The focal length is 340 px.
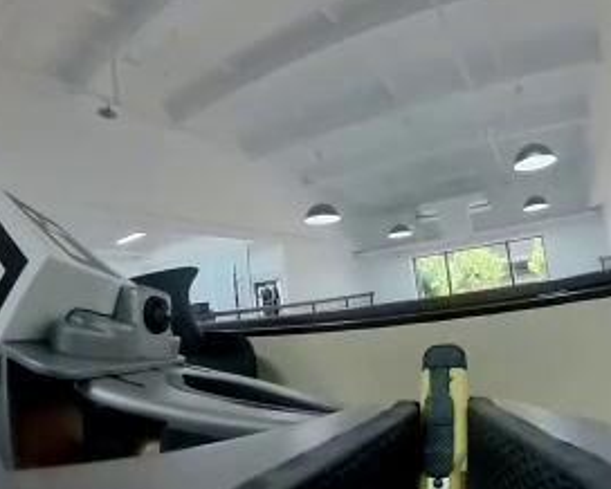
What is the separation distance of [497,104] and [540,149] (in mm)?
1229

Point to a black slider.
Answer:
(441, 440)

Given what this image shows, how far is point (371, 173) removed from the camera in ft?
19.159

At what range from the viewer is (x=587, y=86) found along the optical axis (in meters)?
3.121

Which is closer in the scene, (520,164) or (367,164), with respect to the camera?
(520,164)

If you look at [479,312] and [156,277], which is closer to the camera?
[479,312]

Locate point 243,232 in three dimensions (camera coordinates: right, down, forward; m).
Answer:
(-1.021, -0.200, 5.947)

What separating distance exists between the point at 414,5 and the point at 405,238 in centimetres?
376.5

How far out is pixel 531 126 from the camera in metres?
4.153

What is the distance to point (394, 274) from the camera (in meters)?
5.740

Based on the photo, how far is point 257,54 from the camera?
3.623m

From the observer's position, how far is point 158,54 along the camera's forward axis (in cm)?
357.3

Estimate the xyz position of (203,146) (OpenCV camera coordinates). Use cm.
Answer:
(-159.5, -144.4, 537.0)

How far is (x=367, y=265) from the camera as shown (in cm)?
599.8

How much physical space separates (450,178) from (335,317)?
554.0 cm

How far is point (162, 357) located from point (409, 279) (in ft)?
18.717

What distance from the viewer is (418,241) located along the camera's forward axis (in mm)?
5553

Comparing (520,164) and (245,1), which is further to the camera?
(520,164)
